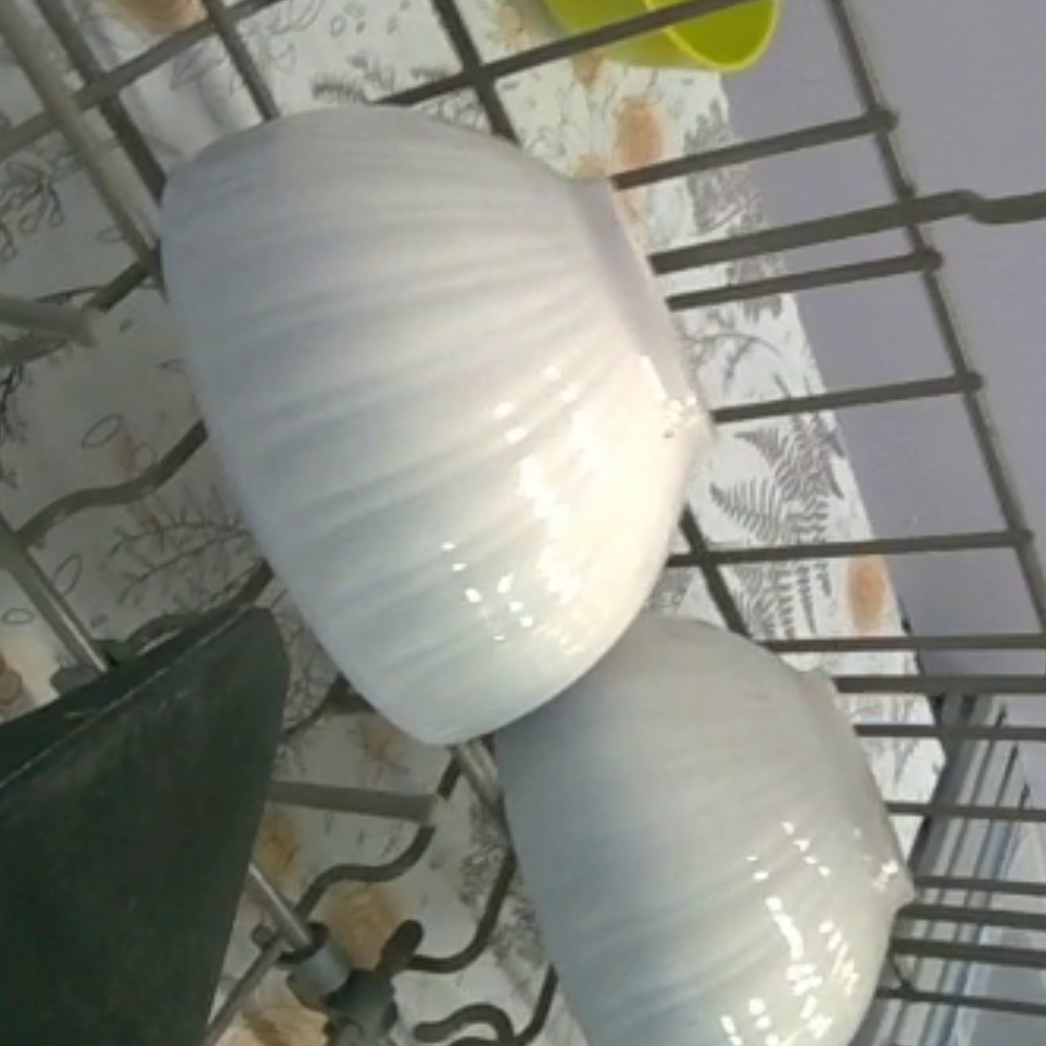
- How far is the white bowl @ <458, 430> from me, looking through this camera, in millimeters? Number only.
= 201
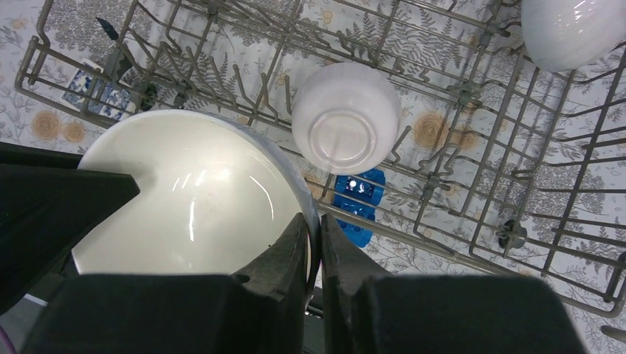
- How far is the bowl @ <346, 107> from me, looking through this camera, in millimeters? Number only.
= 273
